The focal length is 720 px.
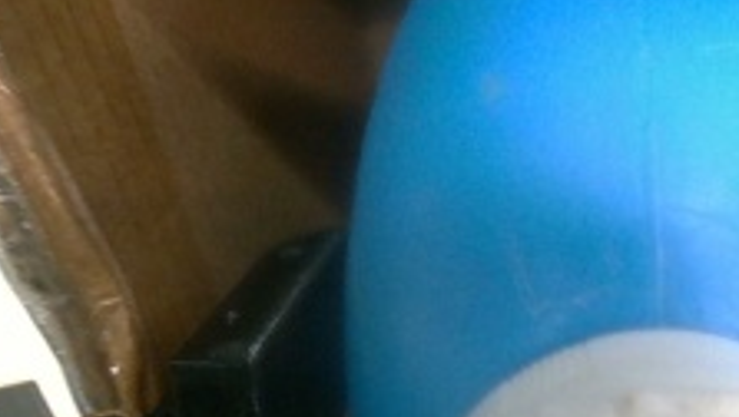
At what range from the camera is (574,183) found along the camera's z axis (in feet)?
0.226

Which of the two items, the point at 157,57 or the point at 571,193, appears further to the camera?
the point at 157,57

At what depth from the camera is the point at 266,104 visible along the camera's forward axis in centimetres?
11.0

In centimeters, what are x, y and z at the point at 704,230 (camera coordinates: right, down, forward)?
(3.2, 0.2, 6.5)

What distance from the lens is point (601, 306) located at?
6.7cm

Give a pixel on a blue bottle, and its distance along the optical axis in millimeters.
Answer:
(621, 173), 68 millimeters

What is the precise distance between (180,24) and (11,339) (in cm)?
23.8

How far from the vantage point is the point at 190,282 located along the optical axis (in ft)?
0.264

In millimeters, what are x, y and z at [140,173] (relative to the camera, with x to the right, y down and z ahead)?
(-25, -4, 86)

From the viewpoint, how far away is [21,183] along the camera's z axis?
0.069m

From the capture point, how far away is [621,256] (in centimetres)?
6.7

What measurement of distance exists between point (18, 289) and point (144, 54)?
3.4cm

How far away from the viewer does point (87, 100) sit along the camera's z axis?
0.079m

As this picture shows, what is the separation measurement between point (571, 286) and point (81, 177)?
4.9 centimetres

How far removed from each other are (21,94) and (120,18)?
2.2cm

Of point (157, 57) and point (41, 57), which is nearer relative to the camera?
point (41, 57)

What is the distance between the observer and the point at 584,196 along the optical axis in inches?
2.70
